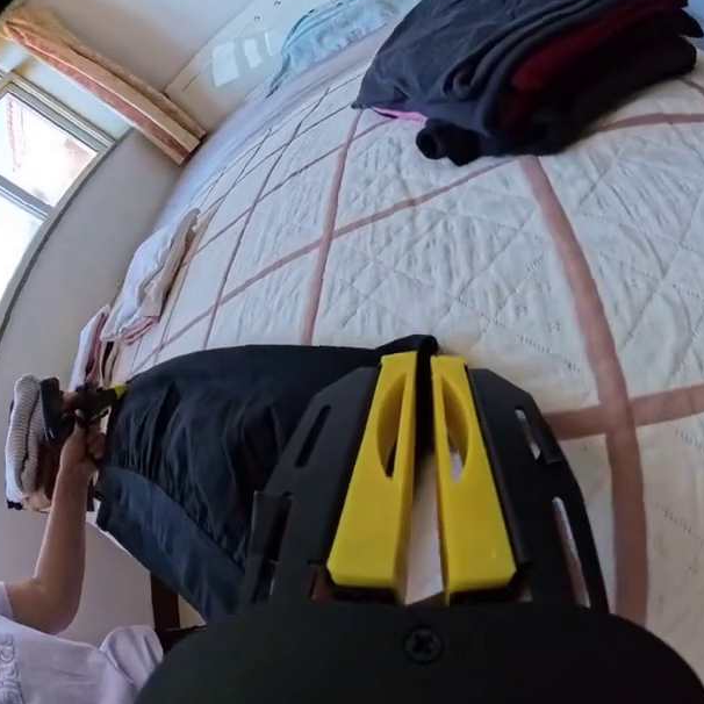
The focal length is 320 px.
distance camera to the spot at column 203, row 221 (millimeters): 689
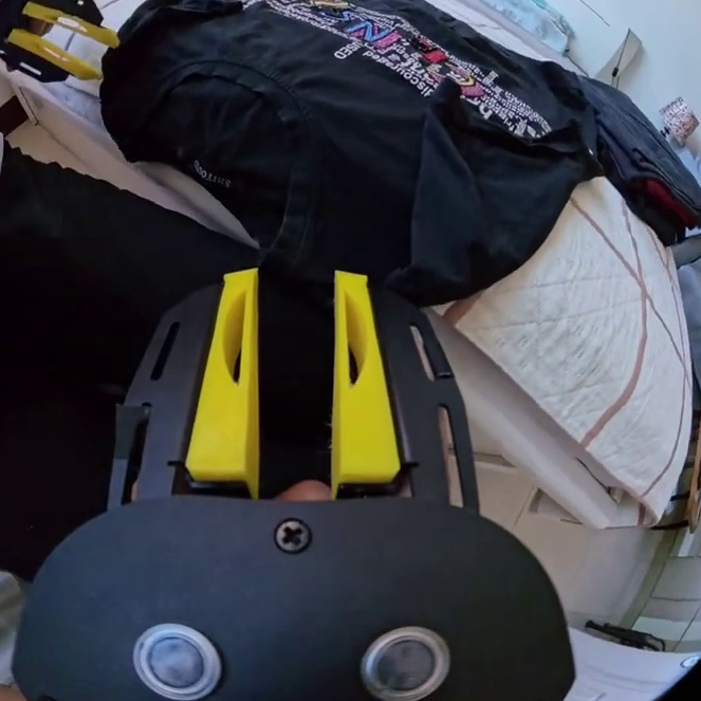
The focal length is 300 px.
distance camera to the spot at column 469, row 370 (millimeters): 235
